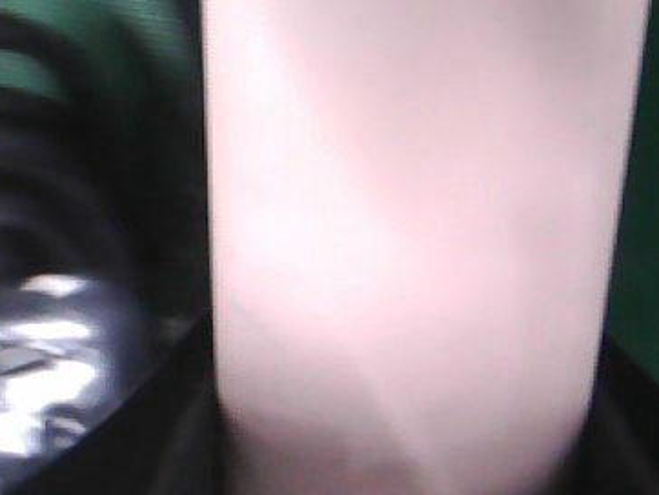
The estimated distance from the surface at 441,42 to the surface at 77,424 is 0.113 meters.
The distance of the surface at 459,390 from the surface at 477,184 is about 0.022 meters.
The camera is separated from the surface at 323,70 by 0.086 meters.
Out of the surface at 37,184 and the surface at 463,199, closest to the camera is the surface at 463,199.
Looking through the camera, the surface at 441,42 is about 0.083 meters away.
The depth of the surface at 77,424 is 0.168 meters.
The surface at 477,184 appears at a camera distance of 0.089 meters.
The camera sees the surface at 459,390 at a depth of 0.096 meters.
